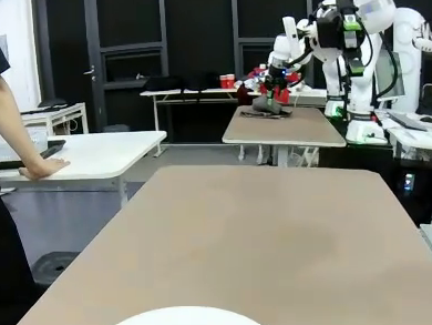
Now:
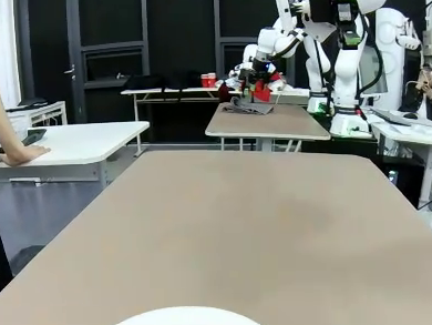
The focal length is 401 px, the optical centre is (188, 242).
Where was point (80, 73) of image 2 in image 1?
[99, 74]
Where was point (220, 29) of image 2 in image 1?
[239, 30]
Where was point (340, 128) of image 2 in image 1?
[356, 134]
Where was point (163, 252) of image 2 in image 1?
[175, 277]
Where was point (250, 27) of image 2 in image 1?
[269, 27]
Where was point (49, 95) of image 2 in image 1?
[69, 97]
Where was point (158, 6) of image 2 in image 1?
[177, 7]
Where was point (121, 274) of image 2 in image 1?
[136, 299]
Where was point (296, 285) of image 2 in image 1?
[295, 312]
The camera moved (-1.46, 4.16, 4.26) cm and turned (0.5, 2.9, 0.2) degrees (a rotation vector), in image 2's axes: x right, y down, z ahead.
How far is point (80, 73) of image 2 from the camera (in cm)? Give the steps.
Match in image 1: (99, 74)
Lens distortion: too large to triangulate
Depth by eye ≈ 498.1 cm
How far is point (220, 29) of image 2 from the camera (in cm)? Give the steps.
Match in image 1: (239, 30)
Lens distortion: too large to triangulate
Depth by eye ≈ 438.7 cm
